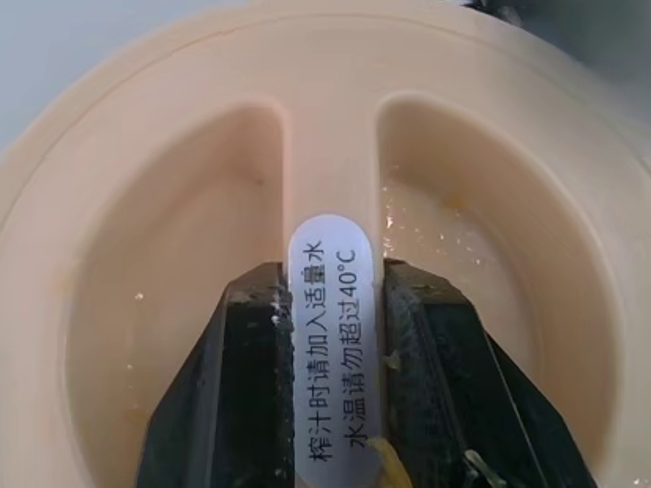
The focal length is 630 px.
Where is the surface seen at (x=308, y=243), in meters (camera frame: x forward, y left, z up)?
(0.099, 0.003, 0.000)

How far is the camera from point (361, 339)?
0.10 m

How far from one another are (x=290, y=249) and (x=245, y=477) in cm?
4.4

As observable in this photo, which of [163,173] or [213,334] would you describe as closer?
[213,334]

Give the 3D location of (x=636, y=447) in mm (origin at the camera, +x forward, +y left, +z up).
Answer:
(96, -46, -30)

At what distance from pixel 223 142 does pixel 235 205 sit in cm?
1.2

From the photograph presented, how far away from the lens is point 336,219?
0.332 ft

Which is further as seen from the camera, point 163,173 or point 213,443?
point 163,173

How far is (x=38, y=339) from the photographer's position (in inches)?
3.77

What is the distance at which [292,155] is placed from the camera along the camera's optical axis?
0.11 meters

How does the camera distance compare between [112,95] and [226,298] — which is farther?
[112,95]

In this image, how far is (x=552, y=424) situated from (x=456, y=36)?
7.4 centimetres

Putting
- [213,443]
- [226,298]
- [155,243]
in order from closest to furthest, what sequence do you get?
1. [213,443]
2. [226,298]
3. [155,243]

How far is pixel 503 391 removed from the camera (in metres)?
0.07

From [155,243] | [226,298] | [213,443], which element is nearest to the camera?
[213,443]

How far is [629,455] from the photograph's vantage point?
0.10 m

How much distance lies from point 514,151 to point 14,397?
92 mm

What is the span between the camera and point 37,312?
97 millimetres

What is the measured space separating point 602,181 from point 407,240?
0.112 feet

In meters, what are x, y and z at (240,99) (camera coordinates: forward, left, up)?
(0.112, 0.016, 0.026)

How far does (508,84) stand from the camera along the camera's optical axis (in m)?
0.12

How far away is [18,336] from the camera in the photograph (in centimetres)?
9.6

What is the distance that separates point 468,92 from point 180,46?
0.05m
